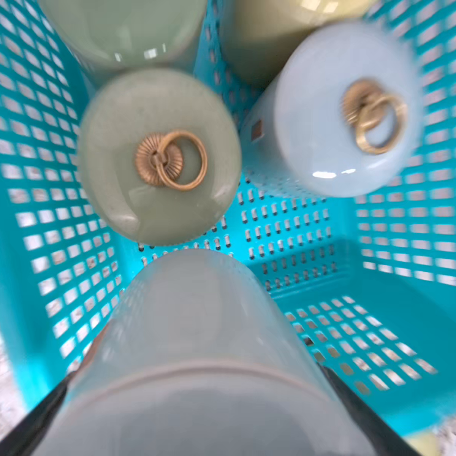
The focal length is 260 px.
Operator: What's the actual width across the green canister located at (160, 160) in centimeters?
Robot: 7.5
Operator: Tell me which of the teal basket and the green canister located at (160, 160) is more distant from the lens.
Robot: teal basket
